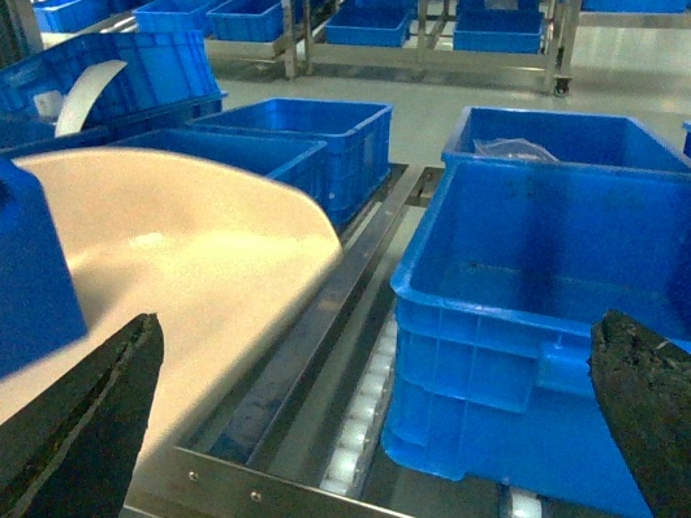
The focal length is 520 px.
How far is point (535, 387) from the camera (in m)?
0.370
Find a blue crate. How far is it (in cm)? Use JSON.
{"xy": [605, 143], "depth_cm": 111.0}
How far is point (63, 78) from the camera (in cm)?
99.3
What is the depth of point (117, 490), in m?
0.085
